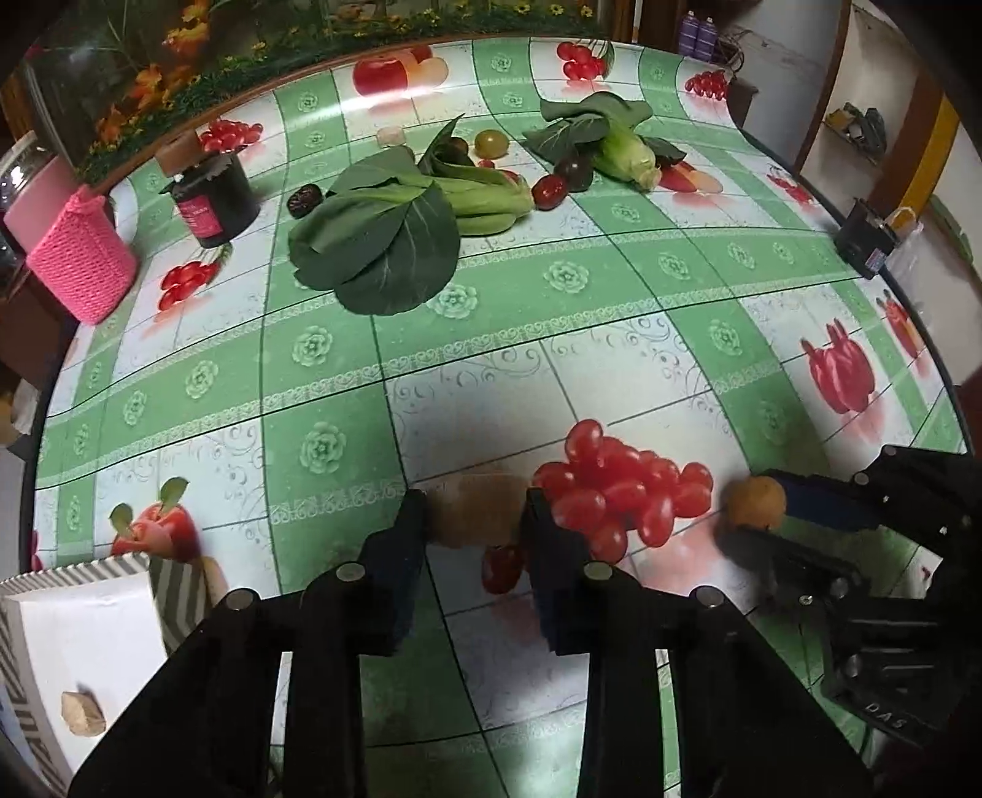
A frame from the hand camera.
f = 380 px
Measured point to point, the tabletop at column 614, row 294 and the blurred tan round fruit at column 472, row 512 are 12.6 centimetres apart.
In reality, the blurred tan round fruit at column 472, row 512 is 2.8 centimetres wide.
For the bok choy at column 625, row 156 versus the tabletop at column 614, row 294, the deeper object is the bok choy.
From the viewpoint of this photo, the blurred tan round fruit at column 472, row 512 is 10.8 centimetres away.
